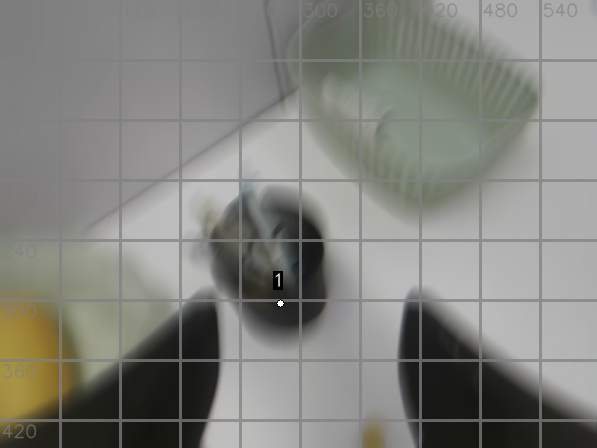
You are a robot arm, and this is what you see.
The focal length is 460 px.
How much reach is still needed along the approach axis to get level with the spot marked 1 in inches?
6.8
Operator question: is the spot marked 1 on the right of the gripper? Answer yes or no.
No.
